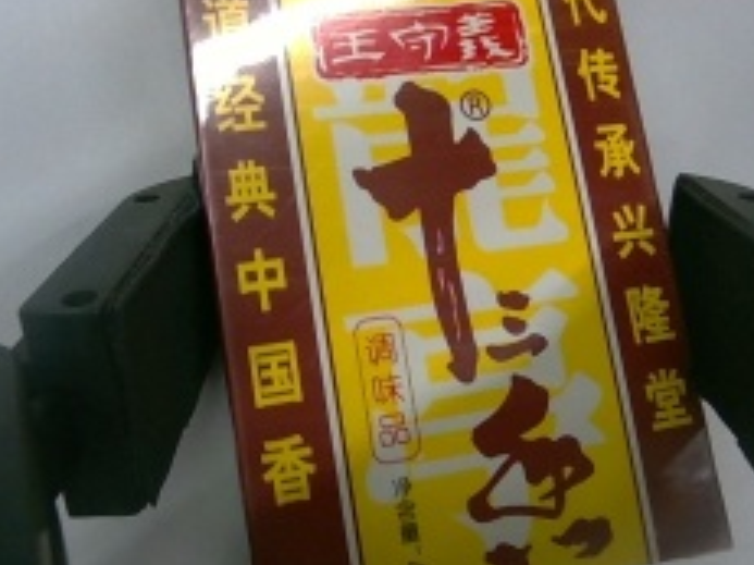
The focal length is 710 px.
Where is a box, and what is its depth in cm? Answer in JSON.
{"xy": [478, 468], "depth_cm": 7.7}
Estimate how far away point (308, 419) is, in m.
0.076
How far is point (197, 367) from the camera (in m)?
0.084
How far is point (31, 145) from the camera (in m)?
0.104
